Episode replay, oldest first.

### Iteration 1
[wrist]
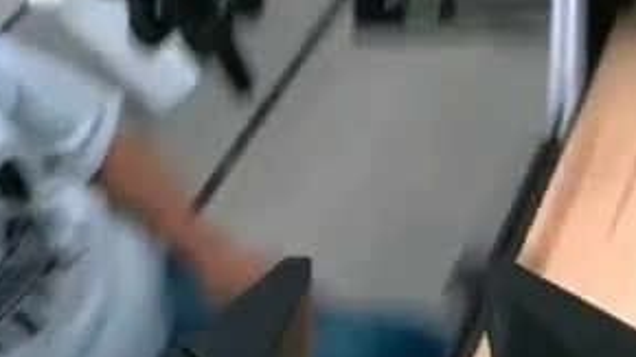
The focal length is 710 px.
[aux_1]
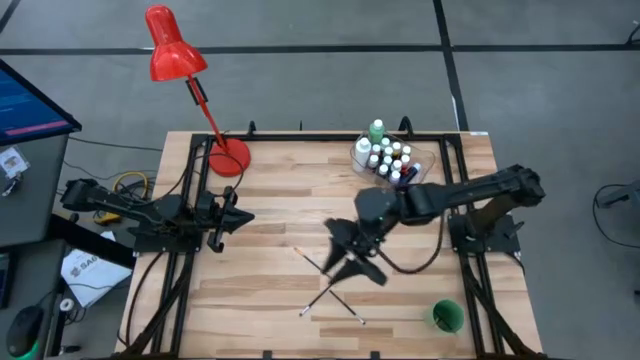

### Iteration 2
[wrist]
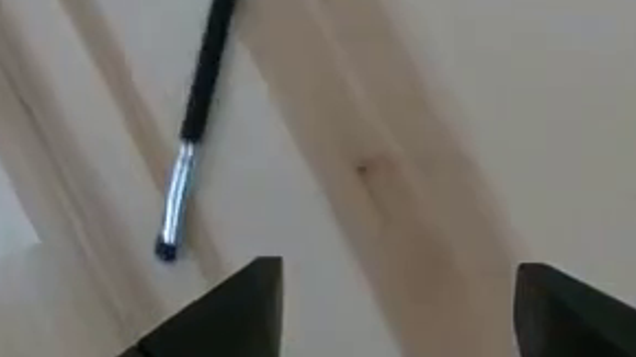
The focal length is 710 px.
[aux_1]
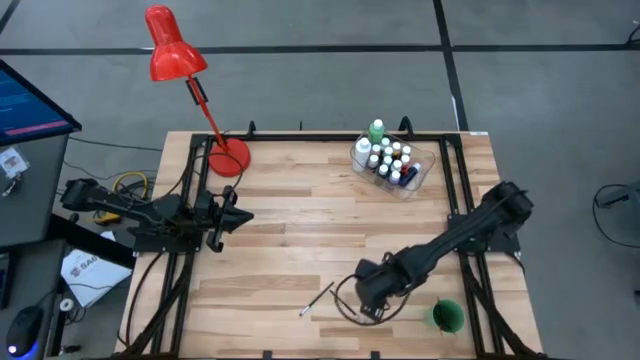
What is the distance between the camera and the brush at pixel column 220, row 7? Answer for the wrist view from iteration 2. 0.19 m
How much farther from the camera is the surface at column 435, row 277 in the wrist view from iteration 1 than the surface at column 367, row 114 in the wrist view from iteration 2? 1.39 m
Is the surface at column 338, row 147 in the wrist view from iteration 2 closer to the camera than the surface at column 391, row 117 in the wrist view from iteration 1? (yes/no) yes
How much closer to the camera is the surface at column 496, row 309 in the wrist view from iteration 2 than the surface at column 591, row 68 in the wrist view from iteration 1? 0.36 m
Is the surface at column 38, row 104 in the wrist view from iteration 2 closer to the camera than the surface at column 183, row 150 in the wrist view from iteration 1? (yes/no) yes
